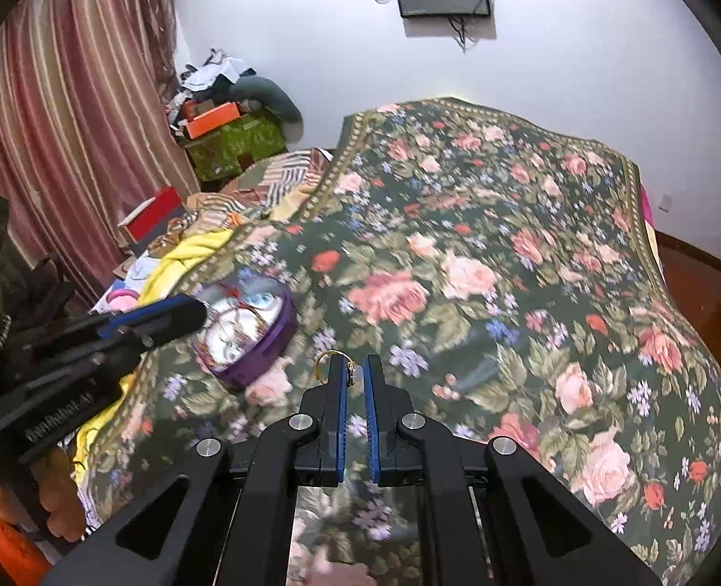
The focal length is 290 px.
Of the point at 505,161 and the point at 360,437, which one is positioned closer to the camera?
the point at 360,437

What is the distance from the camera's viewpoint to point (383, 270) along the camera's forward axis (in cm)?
25.6

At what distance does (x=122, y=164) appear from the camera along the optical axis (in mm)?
1134

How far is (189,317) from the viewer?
0.436 feet

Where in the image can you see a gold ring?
[328,364]

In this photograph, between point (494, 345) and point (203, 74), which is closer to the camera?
point (494, 345)

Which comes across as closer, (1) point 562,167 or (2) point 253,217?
(1) point 562,167

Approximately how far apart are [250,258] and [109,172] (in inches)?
63.11

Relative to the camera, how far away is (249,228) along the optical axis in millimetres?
399

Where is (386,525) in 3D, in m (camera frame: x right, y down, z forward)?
(0.018, 0.144, 0.140)

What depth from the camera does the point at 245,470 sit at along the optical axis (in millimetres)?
60

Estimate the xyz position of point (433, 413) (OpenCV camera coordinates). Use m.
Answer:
(0.050, 0.082, 0.185)

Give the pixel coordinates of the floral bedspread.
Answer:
[501, 243]

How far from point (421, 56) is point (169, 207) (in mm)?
1273

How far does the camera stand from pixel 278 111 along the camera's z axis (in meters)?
1.344

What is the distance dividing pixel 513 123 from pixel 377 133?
13.05 inches

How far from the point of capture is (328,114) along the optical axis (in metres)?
1.396

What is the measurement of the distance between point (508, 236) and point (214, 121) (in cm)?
144.9

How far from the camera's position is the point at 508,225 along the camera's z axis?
0.331 m
